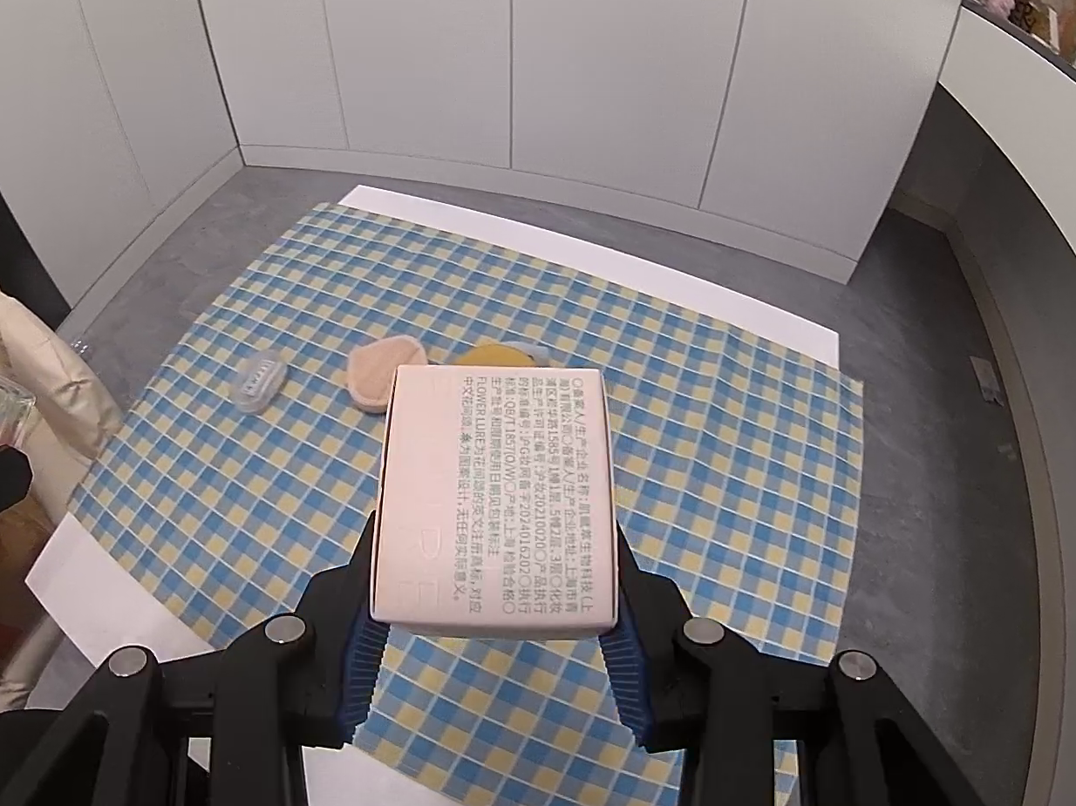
Hey, how wide's the box seen at (496, 503)?
1.6 inches.
